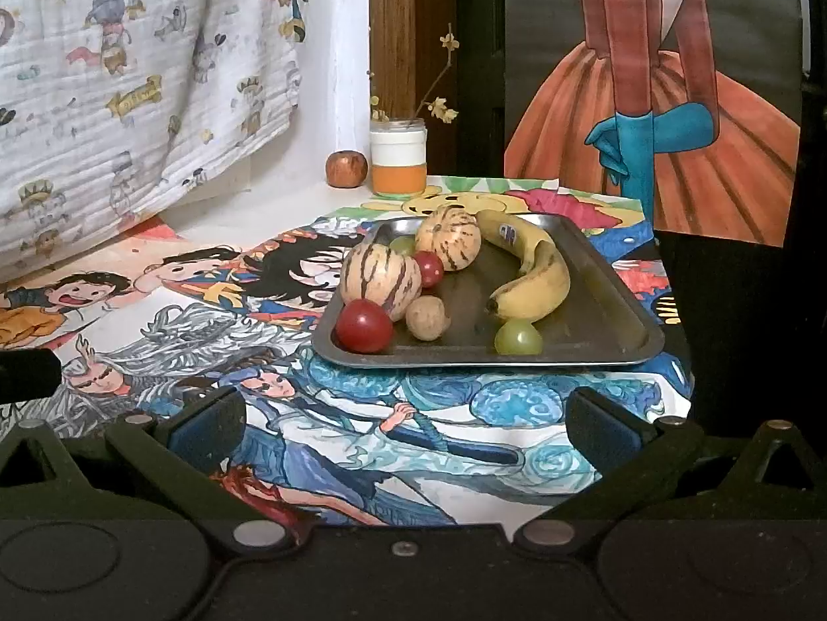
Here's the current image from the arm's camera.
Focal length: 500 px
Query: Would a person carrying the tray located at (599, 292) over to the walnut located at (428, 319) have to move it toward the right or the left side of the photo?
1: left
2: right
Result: 1
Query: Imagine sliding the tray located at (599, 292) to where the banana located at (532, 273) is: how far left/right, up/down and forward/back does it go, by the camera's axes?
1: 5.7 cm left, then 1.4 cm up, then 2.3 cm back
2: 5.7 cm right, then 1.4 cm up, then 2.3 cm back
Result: 1
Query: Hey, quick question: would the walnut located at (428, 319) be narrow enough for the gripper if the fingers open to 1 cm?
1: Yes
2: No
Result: 2
